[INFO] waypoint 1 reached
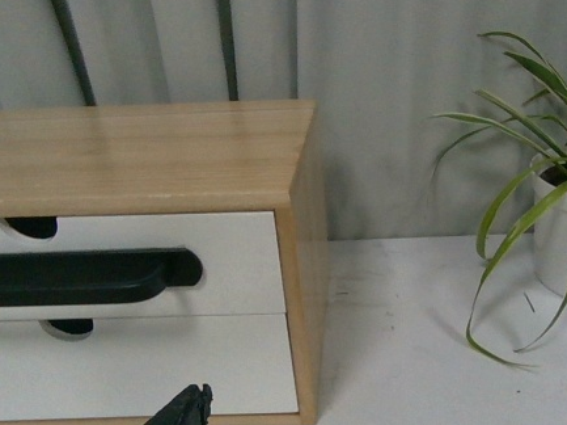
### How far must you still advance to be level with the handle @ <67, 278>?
0.204 m

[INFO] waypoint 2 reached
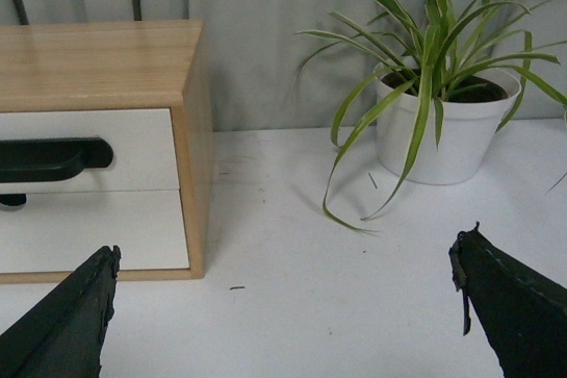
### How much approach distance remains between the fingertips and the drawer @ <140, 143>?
0.226 m

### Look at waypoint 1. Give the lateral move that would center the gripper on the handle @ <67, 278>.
Left by 0.190 m

